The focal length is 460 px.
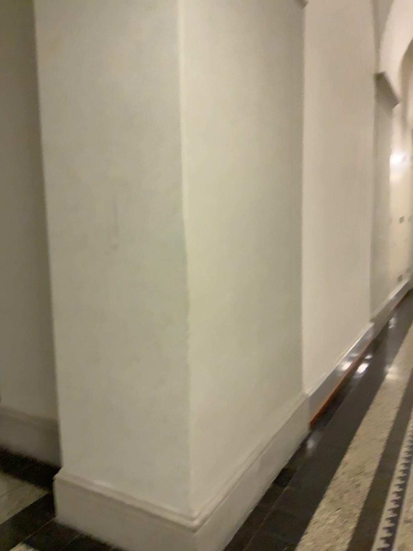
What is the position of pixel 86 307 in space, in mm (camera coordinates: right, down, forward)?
(-538, 173, 2061)

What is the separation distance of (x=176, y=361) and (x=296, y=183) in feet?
5.01

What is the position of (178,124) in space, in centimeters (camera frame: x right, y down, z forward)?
(-10, -54, 172)

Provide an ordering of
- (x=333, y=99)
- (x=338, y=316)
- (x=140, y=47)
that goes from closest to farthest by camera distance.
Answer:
(x=140, y=47) → (x=333, y=99) → (x=338, y=316)

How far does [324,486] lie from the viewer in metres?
2.51

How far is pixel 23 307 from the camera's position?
2846mm

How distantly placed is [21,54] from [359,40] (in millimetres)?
2295

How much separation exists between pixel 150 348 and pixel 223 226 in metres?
0.60

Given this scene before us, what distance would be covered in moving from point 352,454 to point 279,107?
2156 millimetres

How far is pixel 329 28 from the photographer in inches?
129

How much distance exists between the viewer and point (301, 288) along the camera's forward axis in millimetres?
3273

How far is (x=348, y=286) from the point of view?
14.7 ft

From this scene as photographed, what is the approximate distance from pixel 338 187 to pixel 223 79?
2301 millimetres

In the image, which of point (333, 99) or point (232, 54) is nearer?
point (232, 54)

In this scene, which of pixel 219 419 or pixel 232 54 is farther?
pixel 219 419

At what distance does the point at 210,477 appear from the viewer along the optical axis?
208 centimetres

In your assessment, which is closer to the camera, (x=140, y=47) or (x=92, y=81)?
(x=140, y=47)

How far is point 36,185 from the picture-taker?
109 inches

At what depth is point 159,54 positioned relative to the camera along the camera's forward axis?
1735mm

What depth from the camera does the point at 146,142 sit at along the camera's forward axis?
1808mm

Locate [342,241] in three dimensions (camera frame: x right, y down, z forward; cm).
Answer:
(132, -27, 443)

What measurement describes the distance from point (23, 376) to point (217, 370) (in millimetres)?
1530

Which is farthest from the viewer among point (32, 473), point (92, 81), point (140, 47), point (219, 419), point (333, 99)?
point (333, 99)
